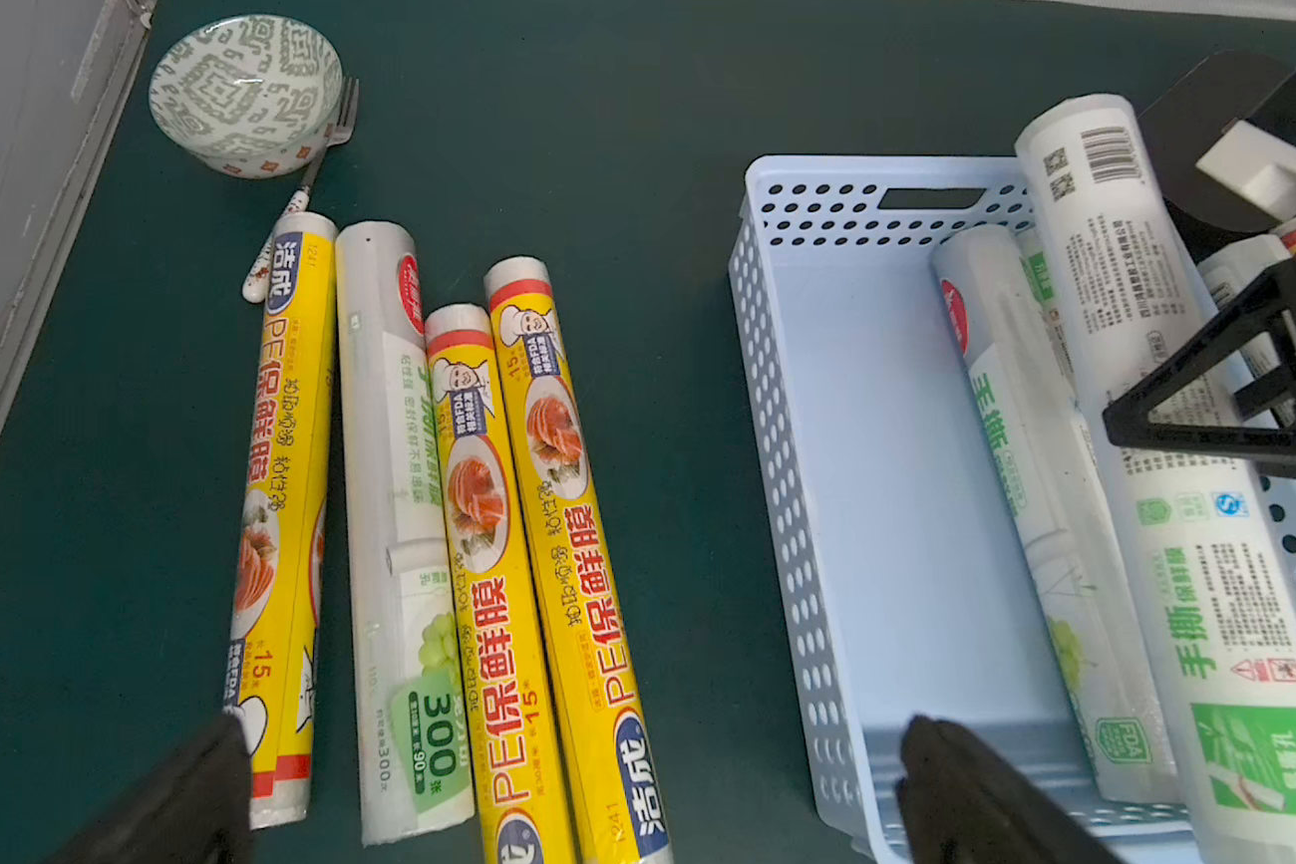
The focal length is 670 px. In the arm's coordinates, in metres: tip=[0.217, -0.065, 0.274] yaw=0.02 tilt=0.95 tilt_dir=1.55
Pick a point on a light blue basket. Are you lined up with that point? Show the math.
Light blue basket: pixel (911, 611)
Spot straight below the gripper: (556, 751)
Gap right in the image ≈ 0.191 m
Gap up in the image ≈ 0.062 m
Image right, in the arm's axes = (cos(yaw), sin(yaw)) = (cos(0.02), sin(0.02)) = (1.000, 0.020)
Image up, in the arm's axes = (-sin(yaw), cos(yaw)) = (-0.020, 1.000)
Move = gap right × image right + gap up × image up = 0.191 × (1.000, 0.020) + 0.062 × (-0.020, 1.000) = (0.190, 0.066) m
Goal = tip + move = (0.217, -0.065) + (0.190, 0.066) = (0.407, 0.001) m
Distance to move = √(0.190² + 0.066²) = 0.201 m
Lined up (within 0.02 m)? 0.201 ≥ 0.02, so no
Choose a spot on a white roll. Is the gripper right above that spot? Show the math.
White roll: pixel (1277, 810)
Spot straight below the gripper: (556, 751)
Gap right in the image ≈ 0.230 m
Gap up in the image ≈ -0.017 m
Image right, in the arm's axes = (cos(yaw), sin(yaw)) = (cos(0.02), sin(0.02)) = (1.000, 0.020)
Image up, in the arm's axes = (-sin(yaw), cos(yaw)) = (-0.020, 1.000)
Move = gap right × image right + gap up × image up = 0.230 × (1.000, 0.020) + (-0.017) × (-0.020, 1.000) = (0.230, -0.012) m
Goal = tip + move = (0.217, -0.065) + (0.230, -0.012) = (0.447, -0.077) m
Distance to move = √(0.230² + (-0.012)²) = 0.230 m
Lined up (within 0.02 m)? 0.230 ≥ 0.02, so no
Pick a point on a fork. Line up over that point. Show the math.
Fork: pixel (260, 270)
Spot straight below the gripper: (556, 751)
Gap right in the image ≈ -0.192 m
Gap up in the image ≈ 0.255 m
Image right, in the arm's axes = (cos(yaw), sin(yaw)) = (cos(0.02), sin(0.02)) = (1.000, 0.020)
Image up, in the arm's axes = (-sin(yaw), cos(yaw)) = (-0.020, 1.000)
Move = gap right × image right + gap up × image up = -0.192 × (1.000, 0.020) + 0.255 × (-0.020, 1.000) = (-0.197, 0.251) m
Goal = tip + move = (0.217, -0.065) + (-0.197, 0.251) = (0.020, 0.186) m
Distance to move = √((-0.197)² + 0.251²) = 0.319 m
Already lined up (within 0.02 m)? 0.319 ≥ 0.02, so no
